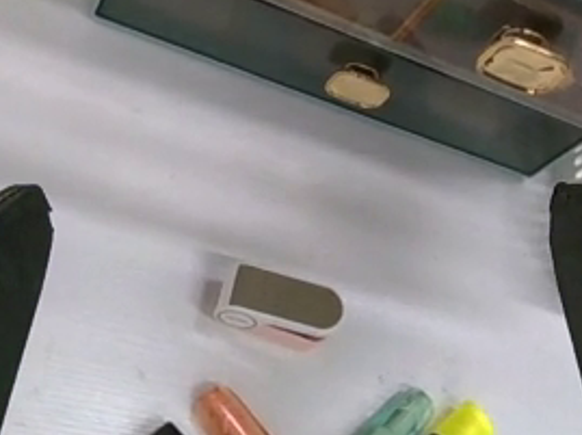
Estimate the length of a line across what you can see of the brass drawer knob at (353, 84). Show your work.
Real size ≈ 3.8 cm
Edges: (331, 76), (388, 97)
Size in pixels = √((388 - 331)² + (97 - 76)²) = 61 px
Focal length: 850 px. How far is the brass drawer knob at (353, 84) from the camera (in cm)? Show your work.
Depth = focal length × real size / size in pixels = 850 × 3.8 / 61 = 53.0 cm
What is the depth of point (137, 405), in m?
0.409
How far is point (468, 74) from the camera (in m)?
0.523
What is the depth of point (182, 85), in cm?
51.6
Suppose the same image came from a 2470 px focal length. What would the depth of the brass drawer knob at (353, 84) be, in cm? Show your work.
Depth = focal length × real size / size in pixels = 2470 × 3.8 / 61 = 153.9 cm
